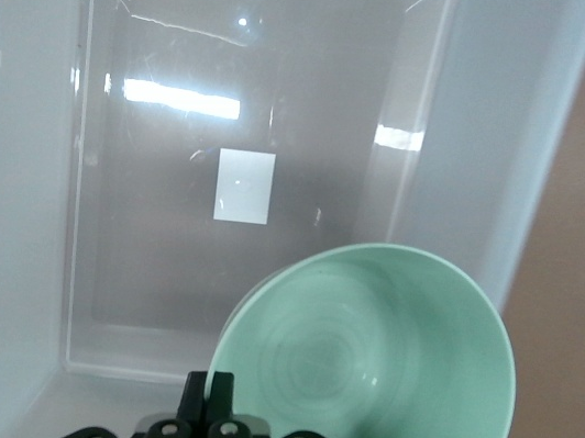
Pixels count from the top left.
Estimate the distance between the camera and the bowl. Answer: 20.6 cm
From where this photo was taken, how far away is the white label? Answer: 27.8 cm
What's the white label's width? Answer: 3.5 cm
